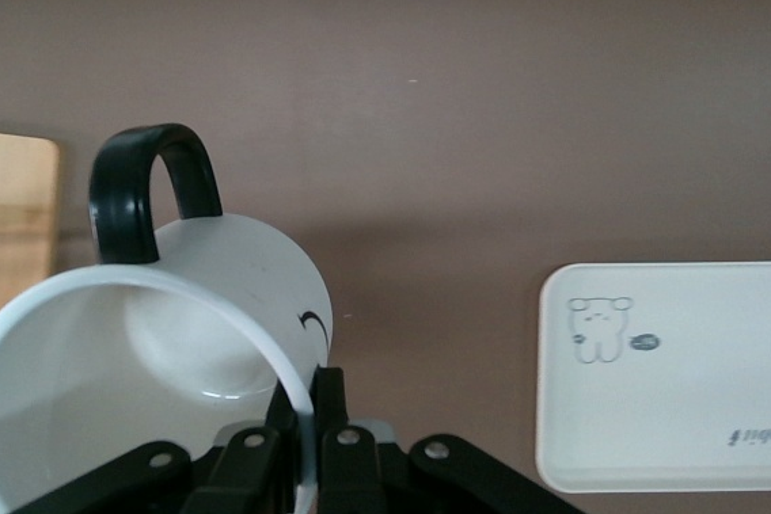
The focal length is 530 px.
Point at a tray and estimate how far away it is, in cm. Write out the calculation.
Position in the image: (657, 353)
Edge pixels: (656, 263), (656, 490)
Apparent size = 490 - 263 = 227 px
Physical size ≈ 21.9 cm
Depth = focal length * physical size / apparent size = 530 * 21.9 / 227 = 51.1 cm
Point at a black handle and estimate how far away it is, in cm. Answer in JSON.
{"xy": [120, 210], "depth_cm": 12.8}
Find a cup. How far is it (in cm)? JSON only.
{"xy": [166, 342], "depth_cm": 21.3}
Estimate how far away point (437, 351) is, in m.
0.486
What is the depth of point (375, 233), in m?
0.477
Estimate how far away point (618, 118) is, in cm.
47.3
